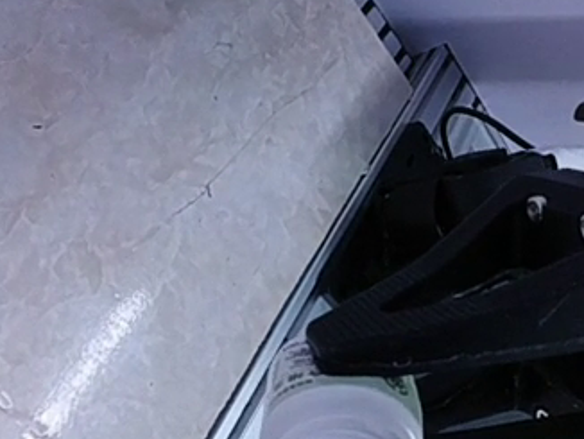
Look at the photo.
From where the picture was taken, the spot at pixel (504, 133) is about 0.65 metres away.
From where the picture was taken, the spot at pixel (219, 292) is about 0.40 metres away.
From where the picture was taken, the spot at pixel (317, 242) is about 0.47 metres away.
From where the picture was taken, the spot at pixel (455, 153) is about 0.61 metres away.
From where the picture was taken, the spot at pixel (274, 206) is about 0.44 metres away.
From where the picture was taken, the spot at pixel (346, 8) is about 0.53 metres away.
